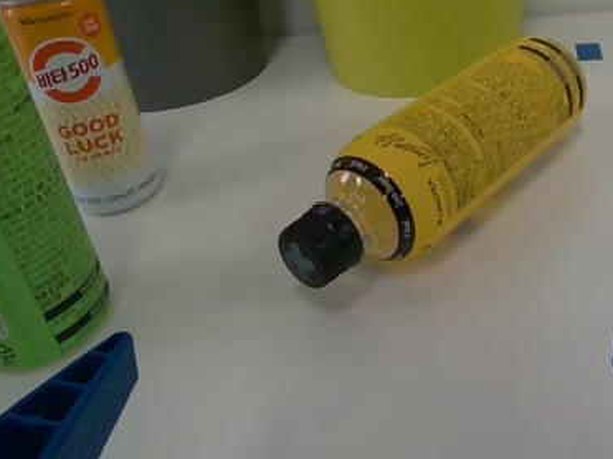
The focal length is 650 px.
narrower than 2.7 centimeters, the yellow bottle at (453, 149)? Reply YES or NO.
NO.
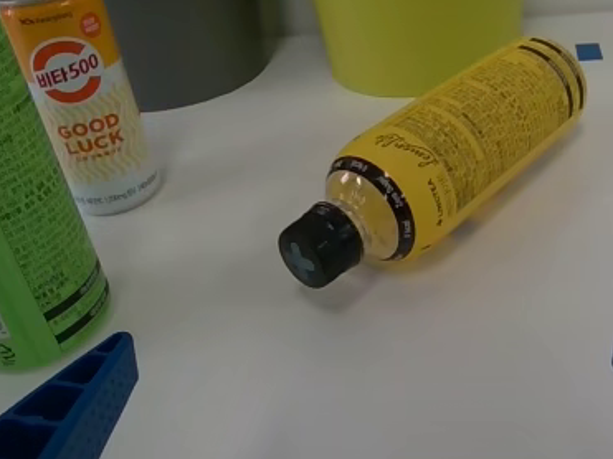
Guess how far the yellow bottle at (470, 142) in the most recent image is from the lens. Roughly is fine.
~31 centimeters.
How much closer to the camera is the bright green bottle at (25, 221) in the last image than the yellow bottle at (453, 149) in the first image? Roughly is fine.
4 centimeters.
